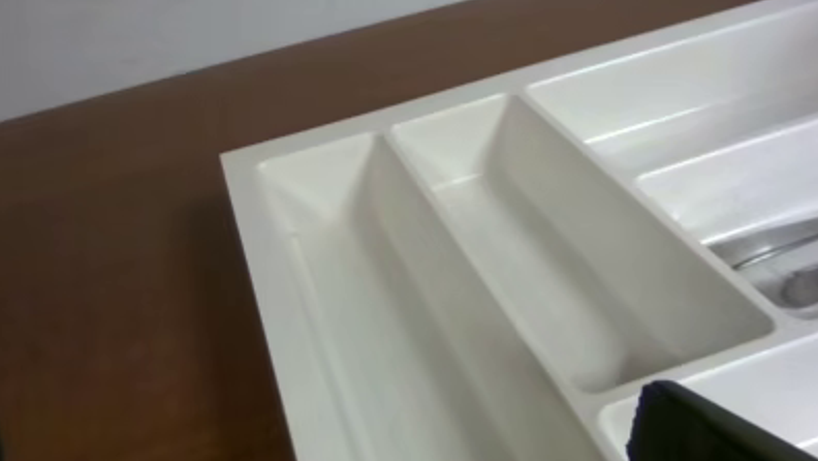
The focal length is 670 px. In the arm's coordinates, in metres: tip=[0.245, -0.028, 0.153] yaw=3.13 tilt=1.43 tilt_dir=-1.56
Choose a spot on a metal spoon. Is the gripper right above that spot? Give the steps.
Metal spoon: at (761, 244)
Going straight down, the gripper lands: below the picture
Gap right in the picture ~ 0.186 m
Gap up in the picture ~ 0.188 m
Picture right, in the arm's axes = (cos(yaw), sin(yaw)) = (cos(3.13), sin(3.13)) = (-1.000, 0.012)
Picture up, in the arm's axes = (-sin(yaw), cos(yaw)) = (-0.012, -1.000)
Move = gap right * picture right + gap up * picture up = 0.186 * (-1.000, 0.012) + 0.188 * (-0.012, -1.000) = (-0.188, -0.186) m
Target = tip + move = (0.245, -0.028) + (-0.188, -0.186) = (0.057, -0.214) m
Distance to move = sqrt((-0.188)**2 + (-0.186)**2) = 0.264 m
Lined up (within 0.02 m)? 0.264 >= 0.02, so no
